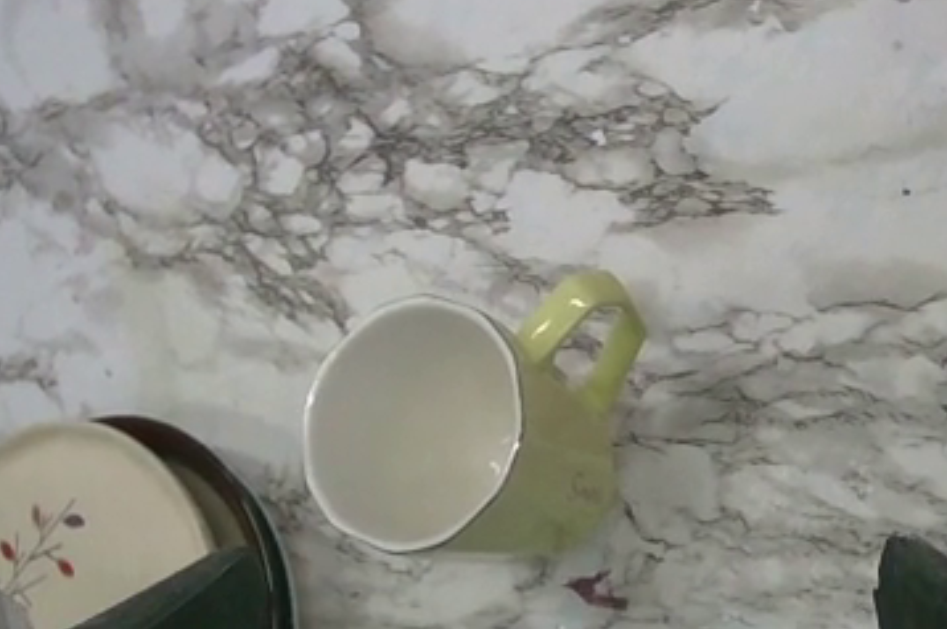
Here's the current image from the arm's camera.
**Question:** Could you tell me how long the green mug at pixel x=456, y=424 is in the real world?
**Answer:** 0.113 m.

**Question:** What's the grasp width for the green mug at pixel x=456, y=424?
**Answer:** 0.078 m.

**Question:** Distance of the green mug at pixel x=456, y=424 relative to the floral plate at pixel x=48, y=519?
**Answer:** 0.218 m.

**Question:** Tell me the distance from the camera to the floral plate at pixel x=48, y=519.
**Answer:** 0.460 m.

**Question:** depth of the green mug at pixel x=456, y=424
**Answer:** 0.372 m.

